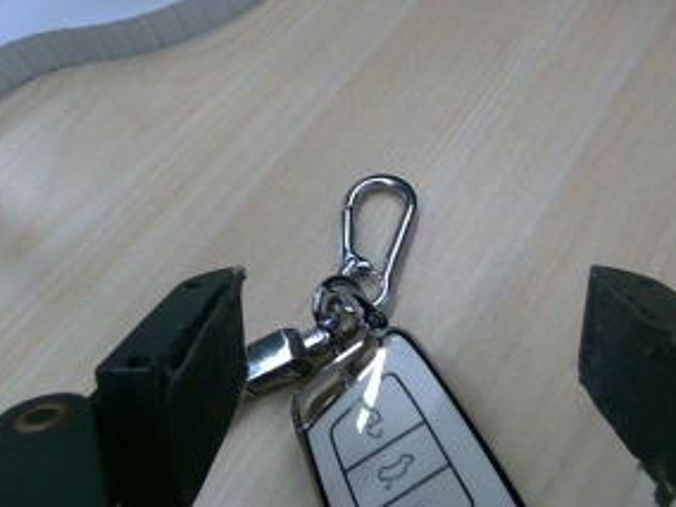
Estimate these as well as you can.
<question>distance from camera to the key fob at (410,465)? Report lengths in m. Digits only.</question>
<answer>0.109</answer>
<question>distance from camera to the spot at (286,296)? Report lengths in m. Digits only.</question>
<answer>0.149</answer>
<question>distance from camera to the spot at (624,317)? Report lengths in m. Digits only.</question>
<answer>0.079</answer>
